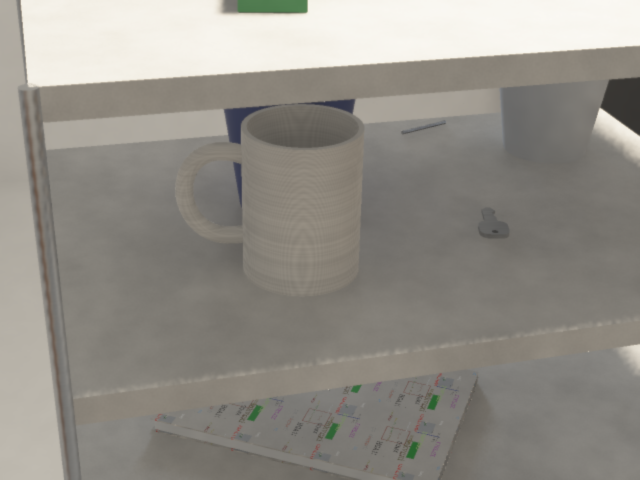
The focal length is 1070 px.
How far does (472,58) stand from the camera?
471 millimetres

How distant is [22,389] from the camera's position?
2881 mm

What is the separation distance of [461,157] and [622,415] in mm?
213

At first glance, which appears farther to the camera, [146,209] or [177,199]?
[146,209]

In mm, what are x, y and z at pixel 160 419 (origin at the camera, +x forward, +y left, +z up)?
(716, 107, -121)

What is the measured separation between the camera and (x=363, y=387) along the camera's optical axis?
753mm

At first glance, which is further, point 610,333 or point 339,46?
point 610,333

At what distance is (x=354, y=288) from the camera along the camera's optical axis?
59.2 cm

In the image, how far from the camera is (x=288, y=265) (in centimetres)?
57.5

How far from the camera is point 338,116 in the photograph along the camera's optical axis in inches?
23.40

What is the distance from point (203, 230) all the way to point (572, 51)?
226 mm

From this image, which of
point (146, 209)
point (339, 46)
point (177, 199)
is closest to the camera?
point (339, 46)

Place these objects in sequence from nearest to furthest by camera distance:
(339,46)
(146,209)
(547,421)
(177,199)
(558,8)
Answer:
(339,46), (558,8), (177,199), (146,209), (547,421)

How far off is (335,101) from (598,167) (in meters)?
0.226

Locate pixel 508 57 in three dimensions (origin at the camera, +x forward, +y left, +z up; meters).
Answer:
(0.475, -0.084, 0.081)

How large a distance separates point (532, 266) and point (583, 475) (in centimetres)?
16.1

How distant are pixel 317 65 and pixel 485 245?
0.737ft

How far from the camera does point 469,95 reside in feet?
14.229

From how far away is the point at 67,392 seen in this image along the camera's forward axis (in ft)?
1.609

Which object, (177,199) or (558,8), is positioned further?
(177,199)

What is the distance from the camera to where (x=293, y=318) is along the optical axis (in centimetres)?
56.3

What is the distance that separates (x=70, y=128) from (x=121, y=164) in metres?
3.392

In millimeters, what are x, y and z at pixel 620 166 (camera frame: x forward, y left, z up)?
(750, -211, 52)
